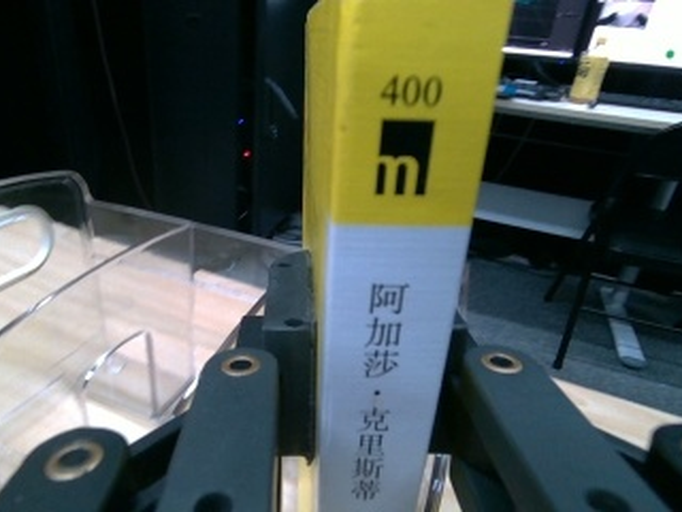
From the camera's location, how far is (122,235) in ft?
0.910

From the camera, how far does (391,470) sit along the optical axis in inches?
3.13

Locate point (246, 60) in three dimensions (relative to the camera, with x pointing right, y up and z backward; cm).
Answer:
(-29.9, 61.2, -143.1)

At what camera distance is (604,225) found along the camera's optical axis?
4.623 feet

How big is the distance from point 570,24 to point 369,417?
185.1cm

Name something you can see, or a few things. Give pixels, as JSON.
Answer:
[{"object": "clear plastic rack", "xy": [15, 321]}]

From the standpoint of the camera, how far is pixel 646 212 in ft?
5.271

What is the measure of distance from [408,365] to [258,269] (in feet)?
0.695

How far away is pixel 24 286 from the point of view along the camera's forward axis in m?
0.261

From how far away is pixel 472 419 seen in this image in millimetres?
73

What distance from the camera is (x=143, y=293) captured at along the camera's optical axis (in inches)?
10.27

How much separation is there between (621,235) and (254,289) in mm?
1447

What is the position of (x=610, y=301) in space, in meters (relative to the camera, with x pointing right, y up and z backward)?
(1.008, -0.173, -1.814)

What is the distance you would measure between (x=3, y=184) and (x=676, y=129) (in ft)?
4.765

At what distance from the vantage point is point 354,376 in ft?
0.233

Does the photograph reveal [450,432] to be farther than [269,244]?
No

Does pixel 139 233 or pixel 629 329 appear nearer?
pixel 139 233

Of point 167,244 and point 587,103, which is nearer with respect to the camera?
point 167,244
